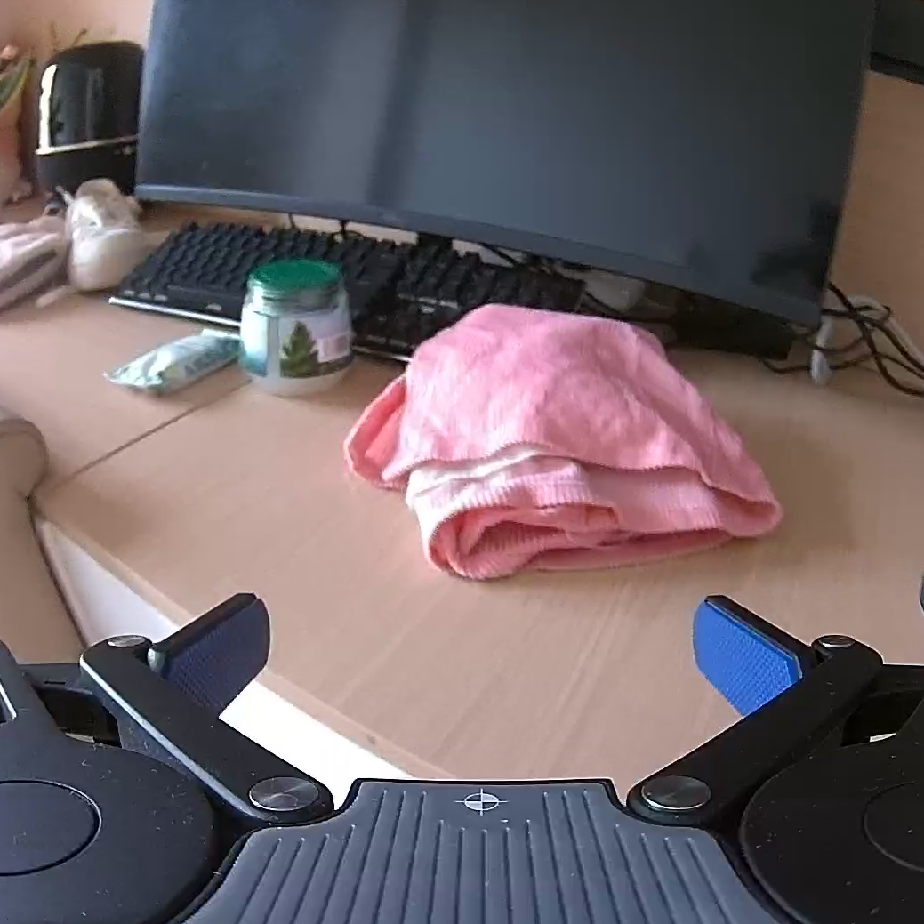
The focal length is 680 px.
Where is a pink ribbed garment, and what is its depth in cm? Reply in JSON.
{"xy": [558, 440], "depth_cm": 33.2}
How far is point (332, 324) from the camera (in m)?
0.448
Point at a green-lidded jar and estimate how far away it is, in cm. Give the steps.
Pixel: (296, 329)
Endpoints: (239, 329), (351, 326)
Size in pixels = sqrt((351 - 239)^2 + (329 - 326)^2) = 112 px
Physical size: about 7.8 cm
Depth = focal length * physical size / size in pixels = 680 * 7.8 / 112 = 47.4 cm
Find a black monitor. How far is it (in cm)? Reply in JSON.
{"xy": [505, 84], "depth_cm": 45.6}
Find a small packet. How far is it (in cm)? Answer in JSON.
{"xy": [176, 365], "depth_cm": 45.5}
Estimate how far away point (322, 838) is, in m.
0.054
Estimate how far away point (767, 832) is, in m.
0.052
